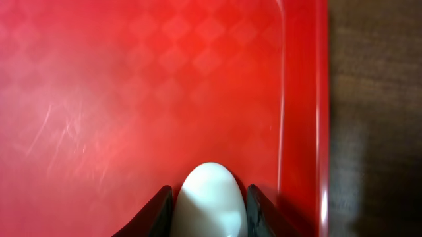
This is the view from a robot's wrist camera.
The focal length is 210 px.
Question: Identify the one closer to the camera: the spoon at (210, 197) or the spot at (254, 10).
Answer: The spoon at (210, 197)

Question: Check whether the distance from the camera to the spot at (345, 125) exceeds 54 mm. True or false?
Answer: True

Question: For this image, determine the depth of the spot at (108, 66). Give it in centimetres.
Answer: 11 cm

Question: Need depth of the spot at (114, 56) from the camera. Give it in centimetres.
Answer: 11 cm

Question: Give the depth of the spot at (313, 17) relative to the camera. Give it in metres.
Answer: 0.10 m

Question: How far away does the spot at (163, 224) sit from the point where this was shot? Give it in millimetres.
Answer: 77 mm

